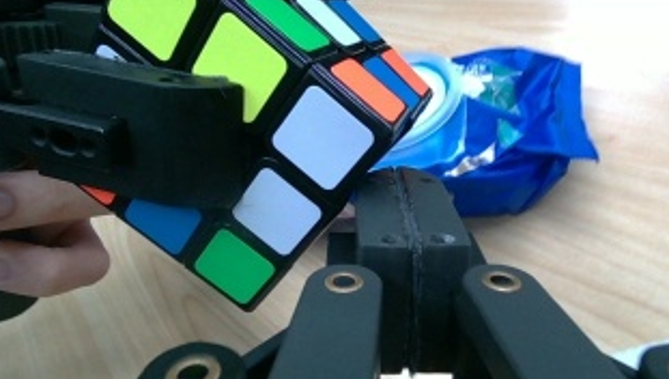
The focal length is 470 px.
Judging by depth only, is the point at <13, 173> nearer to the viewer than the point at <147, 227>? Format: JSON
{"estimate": false}
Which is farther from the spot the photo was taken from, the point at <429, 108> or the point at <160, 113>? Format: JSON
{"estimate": "point at <429, 108>"}
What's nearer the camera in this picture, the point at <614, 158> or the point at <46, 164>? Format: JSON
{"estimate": "point at <46, 164>"}
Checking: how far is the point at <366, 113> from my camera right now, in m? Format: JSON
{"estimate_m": 0.075}
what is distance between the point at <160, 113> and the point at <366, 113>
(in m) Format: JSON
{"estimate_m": 0.031}
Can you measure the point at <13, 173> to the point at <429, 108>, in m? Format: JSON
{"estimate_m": 0.183}
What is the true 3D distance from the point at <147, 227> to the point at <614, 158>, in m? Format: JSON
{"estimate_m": 0.238}
